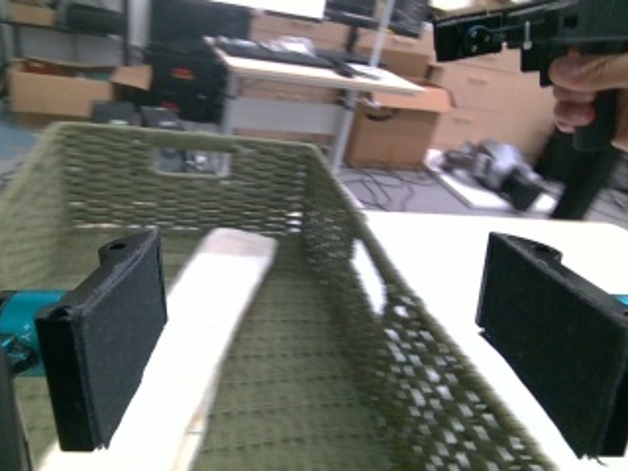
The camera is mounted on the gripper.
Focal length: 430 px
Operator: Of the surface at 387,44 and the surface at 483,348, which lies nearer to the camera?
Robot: surface at 483,348
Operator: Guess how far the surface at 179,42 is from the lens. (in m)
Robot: 2.70
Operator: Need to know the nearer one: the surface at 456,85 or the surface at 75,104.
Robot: surface at 75,104
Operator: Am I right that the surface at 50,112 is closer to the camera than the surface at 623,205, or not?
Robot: yes
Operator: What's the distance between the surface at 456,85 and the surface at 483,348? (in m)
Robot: 2.84
